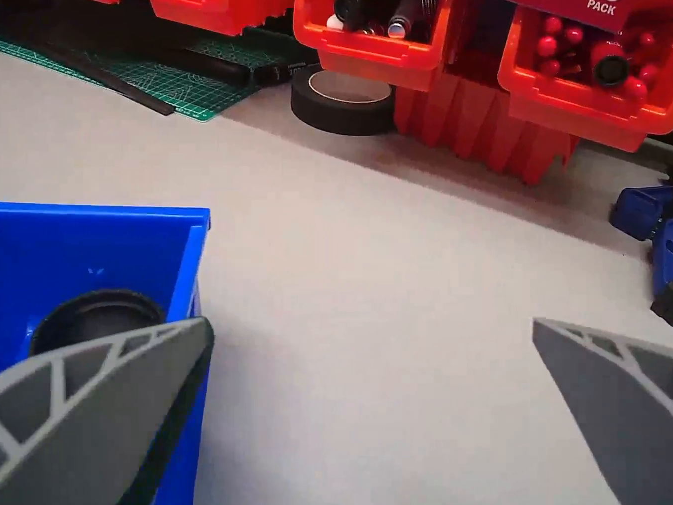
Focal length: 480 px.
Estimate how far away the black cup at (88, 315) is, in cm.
19.7
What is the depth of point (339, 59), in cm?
33.1
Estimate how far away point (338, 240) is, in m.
0.315
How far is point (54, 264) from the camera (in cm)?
20.6
